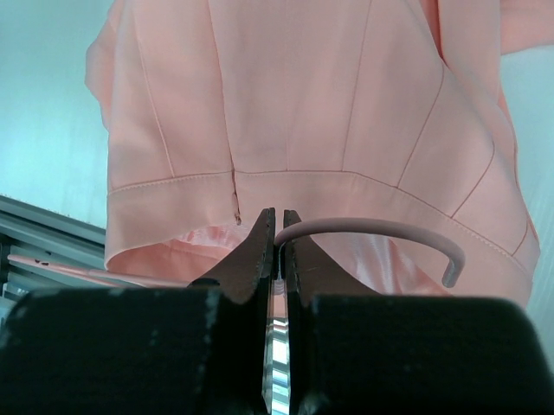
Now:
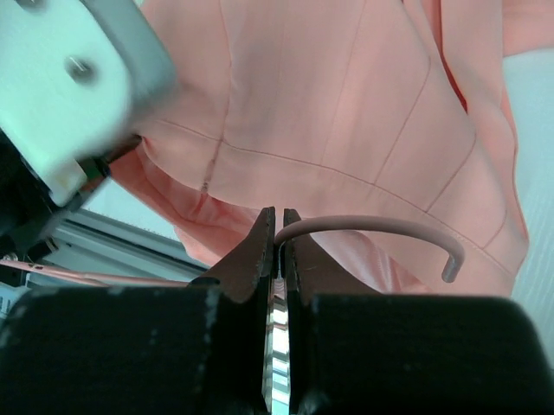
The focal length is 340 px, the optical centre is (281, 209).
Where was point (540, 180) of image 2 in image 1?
[536, 183]
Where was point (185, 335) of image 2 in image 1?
on the gripper
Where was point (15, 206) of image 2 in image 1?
out of view
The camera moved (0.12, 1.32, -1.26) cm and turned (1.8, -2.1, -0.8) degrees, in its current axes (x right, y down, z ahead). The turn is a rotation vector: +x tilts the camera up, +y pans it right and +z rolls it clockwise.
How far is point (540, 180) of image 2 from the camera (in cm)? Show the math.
Match in image 1: (536, 183)
Lens distortion: small
With the camera's turn undone = (536, 183) rotated by (-1.8, 2.1, 0.8) degrees = (556, 197)
Parallax in y = 197 - 180 = 17 px
Pixels from centre = 197 - 209 = -12 px
Depth = (focal length · move down - pixels from centre · move ahead) / parallax = (340 · 1.32 - (-12) · (-1.26)) / 17 = (448.8 - 15.12) / 17 = 433.68 / 17 = 25.5 cm
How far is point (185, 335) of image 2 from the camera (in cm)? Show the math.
Match in image 1: it moves with the camera, so can't triangulate
Estimated depth ≈ 3.0 cm
